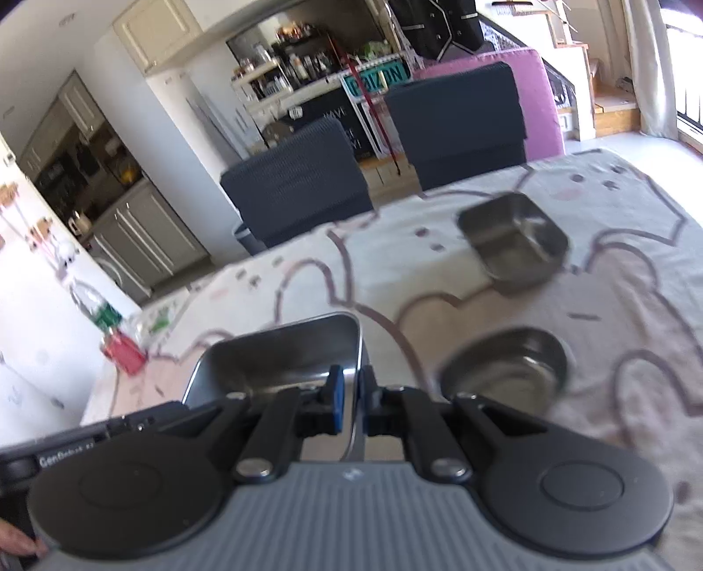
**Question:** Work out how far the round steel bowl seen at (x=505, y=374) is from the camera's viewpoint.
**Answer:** The depth is 27.2 centimeters.

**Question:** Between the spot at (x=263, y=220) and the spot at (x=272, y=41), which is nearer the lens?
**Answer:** Should be the spot at (x=263, y=220).

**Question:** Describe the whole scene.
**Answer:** A table covered with a pale cloth printed with cartoon outlines holds several shiny metal containers, and a dark gripper is in the foreground. Dark chairs stand along the far side of the table. Behind them are kitchen cabinets, cluttered shelves, a pink-covered item and a bright window with a curtain.

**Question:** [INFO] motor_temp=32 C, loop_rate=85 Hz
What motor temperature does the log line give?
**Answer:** 32 C

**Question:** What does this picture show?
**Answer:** A black gripper reaches over a table with metal containers on a cartoon-patterned tablecloth, with chairs and a kitchen area behind.

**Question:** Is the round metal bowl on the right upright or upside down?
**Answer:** Upright

